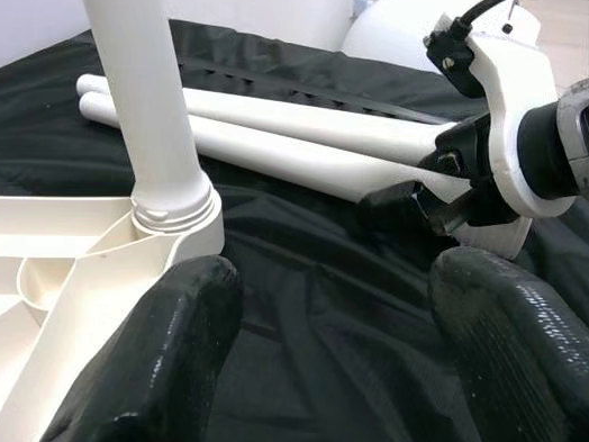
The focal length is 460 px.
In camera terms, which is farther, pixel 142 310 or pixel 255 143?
pixel 255 143

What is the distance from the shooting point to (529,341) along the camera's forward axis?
0.064m

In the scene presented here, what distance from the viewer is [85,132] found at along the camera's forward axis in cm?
38.7

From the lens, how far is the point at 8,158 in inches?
14.08

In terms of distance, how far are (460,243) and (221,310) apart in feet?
0.766

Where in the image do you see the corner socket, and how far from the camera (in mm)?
(201,236), 260 mm

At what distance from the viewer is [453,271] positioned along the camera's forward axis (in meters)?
0.090

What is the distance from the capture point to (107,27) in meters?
0.216

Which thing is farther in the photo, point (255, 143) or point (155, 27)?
point (255, 143)

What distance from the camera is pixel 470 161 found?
0.235m

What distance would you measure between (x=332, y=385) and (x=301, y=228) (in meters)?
0.112

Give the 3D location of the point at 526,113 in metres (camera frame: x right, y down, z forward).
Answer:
(0.110, -0.051, 0.220)

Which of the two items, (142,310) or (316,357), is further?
(316,357)

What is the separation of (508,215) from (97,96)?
1.109 feet

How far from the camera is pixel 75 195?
0.318m

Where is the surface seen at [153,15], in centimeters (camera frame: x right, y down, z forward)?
(-6.6, -9.6, 21.9)

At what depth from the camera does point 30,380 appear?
19.5 centimetres
